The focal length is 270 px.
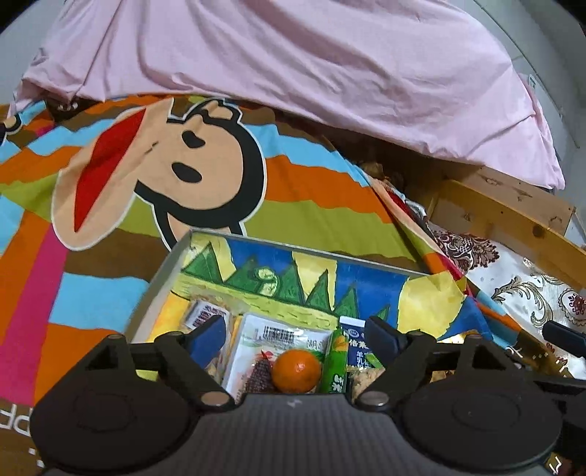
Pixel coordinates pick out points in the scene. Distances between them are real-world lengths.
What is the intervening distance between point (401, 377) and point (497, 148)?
720 millimetres

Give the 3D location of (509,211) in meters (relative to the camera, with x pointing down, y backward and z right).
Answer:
(-0.089, -0.430, 0.444)

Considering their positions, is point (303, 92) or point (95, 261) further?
point (303, 92)

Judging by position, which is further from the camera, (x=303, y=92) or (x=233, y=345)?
(x=303, y=92)

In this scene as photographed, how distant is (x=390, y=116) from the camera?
51.0 centimetres

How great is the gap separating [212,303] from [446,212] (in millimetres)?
629

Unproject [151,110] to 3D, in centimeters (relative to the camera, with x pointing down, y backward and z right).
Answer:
(-23.3, -34.9, -23.4)

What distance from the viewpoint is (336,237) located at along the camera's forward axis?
36.3 centimetres

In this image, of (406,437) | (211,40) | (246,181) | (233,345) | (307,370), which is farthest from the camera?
(211,40)

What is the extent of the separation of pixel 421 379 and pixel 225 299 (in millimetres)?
202

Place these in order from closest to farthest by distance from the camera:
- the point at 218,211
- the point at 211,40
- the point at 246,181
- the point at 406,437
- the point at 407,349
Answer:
the point at 406,437, the point at 407,349, the point at 218,211, the point at 246,181, the point at 211,40

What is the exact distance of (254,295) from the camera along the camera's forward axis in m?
0.273

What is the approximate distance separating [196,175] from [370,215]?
0.267 metres

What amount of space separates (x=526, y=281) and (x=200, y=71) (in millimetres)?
725

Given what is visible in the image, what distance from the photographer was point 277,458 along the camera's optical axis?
0.041 metres

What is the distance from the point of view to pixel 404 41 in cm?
44.0

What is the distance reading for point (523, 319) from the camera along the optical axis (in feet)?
0.946

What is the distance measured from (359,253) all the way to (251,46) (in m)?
0.501

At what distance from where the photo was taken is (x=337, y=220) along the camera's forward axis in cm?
38.1

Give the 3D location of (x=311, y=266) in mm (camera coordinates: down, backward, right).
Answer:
(14, -312, 18)

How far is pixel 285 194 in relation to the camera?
382mm

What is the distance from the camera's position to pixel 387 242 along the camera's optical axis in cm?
38.8
